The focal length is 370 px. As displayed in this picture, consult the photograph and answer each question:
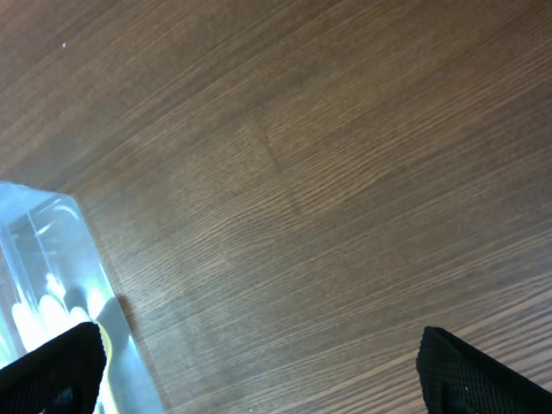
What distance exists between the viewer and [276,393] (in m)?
0.29

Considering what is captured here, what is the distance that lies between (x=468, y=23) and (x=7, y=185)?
37.7 cm

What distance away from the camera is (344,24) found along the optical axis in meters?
0.30

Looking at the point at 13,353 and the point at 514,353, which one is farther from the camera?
the point at 13,353

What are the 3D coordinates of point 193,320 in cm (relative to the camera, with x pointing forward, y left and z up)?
(31.6, 7.0, -9.7)

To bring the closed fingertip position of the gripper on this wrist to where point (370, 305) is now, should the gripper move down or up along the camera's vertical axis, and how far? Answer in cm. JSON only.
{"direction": "down", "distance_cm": 3.9}

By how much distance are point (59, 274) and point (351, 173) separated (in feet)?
0.95

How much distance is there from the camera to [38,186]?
366 millimetres

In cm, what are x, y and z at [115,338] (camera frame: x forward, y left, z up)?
(33.1, 14.5, -11.9)

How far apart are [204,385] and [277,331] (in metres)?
0.08

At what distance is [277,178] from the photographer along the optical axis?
306mm

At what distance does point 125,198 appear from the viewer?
340mm

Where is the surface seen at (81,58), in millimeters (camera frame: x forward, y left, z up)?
(362, 195, 149)

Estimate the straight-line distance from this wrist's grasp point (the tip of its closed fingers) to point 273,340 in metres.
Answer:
0.22

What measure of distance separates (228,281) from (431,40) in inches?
9.66

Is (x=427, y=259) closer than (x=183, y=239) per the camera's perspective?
Yes

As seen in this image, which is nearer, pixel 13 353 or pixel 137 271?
pixel 137 271

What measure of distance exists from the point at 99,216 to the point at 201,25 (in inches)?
7.87

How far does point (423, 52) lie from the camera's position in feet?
0.93

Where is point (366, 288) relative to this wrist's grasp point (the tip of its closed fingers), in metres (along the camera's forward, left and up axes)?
(0.189, -0.072, -0.026)

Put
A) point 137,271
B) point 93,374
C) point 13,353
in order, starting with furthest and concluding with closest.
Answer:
point 13,353, point 137,271, point 93,374

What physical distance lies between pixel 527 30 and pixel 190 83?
0.26m

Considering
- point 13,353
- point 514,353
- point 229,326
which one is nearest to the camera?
point 514,353

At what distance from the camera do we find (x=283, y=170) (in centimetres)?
30.5

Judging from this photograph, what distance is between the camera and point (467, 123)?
0.27m

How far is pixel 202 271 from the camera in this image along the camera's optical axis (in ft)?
1.04

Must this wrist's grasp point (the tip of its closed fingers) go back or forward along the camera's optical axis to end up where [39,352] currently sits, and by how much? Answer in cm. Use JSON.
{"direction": "back", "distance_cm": 2.2}
